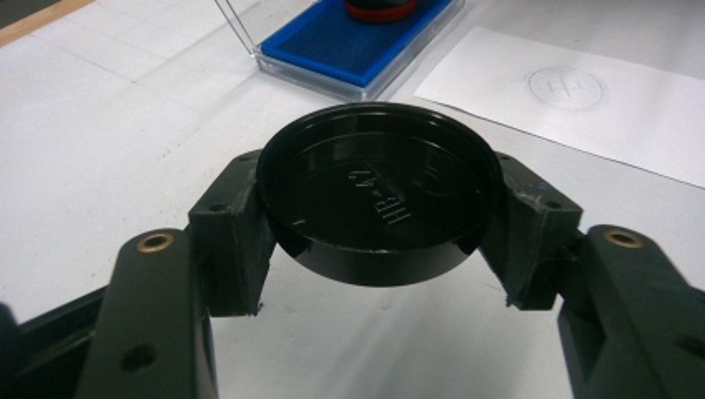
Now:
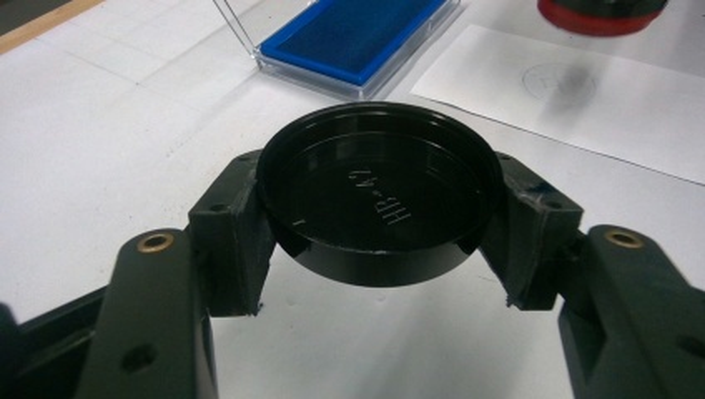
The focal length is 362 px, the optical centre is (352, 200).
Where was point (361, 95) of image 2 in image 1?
[364, 97]
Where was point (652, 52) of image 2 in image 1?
[659, 56]
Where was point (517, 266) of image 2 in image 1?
on the gripper
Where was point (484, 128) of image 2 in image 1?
[488, 131]
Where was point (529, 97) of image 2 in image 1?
[535, 100]
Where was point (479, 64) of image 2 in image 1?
[484, 66]
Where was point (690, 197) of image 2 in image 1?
[703, 204]
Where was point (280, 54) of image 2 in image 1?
[281, 53]
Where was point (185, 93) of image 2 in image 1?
[183, 92]
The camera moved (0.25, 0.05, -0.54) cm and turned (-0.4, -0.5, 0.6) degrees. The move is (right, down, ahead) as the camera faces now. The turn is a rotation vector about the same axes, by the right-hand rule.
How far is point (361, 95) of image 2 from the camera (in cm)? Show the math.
In image 1: (364, 97)
Lens distortion: small
Without the rotation = (364, 97) rotated by (0.4, 0.5, -0.6) degrees = (366, 94)
Disparity in x = 366 - 361 = 5 px, too small to triangulate
Estimated depth ≈ 21.1 cm
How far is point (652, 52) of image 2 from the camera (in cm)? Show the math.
In image 1: (659, 56)
Lens distortion: small
Without the rotation = (659, 56) rotated by (0.4, 0.5, -0.6) degrees = (664, 49)
Disparity in x = 664 - 652 = 12 px
Pixels from centre = 664 - 352 = 312 px
Depth = (focal length * move right - pixels from centre * move ahead) / disparity = (362 * 0.25 - 312 * (-0.54)) / 12 = (90.5 - (-168.48)) / 12 = 258.98 / 12 = 21.6 cm
